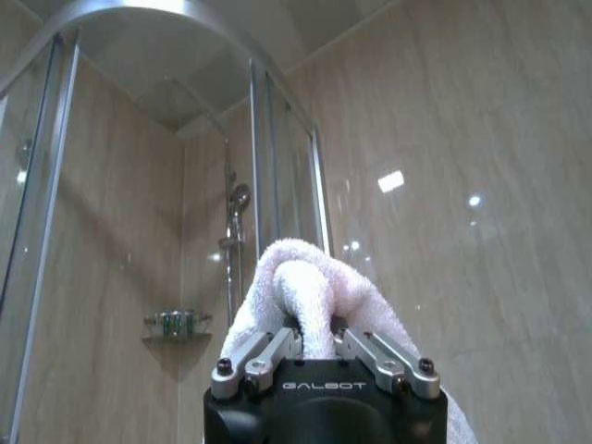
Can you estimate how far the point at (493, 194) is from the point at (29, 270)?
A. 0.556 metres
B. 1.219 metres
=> B
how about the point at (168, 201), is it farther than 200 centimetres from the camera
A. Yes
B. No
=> B
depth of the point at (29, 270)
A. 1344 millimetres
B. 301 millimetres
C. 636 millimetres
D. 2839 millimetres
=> C
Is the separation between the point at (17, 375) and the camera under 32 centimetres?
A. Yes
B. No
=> B
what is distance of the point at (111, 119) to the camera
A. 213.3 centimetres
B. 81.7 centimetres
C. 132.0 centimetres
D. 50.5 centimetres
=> C
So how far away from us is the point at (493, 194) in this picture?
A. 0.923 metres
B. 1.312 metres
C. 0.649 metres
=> A
